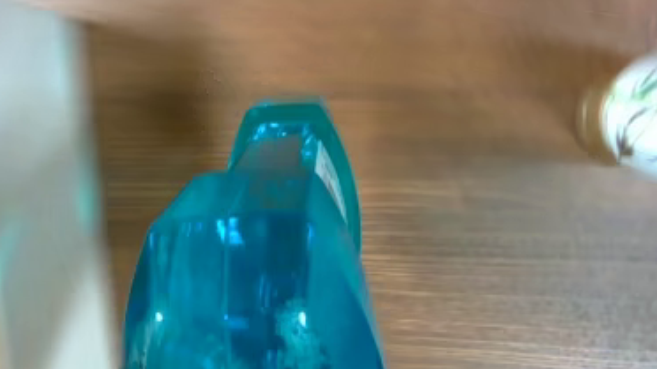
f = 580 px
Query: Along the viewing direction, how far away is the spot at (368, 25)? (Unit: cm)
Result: About 25.9cm
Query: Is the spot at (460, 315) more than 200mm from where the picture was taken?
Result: Yep
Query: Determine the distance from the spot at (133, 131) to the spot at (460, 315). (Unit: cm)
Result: About 17.8cm
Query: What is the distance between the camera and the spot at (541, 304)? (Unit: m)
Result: About 0.278m
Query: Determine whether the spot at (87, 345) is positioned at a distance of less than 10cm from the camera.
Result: Nope
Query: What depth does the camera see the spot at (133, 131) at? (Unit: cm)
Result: About 26.2cm
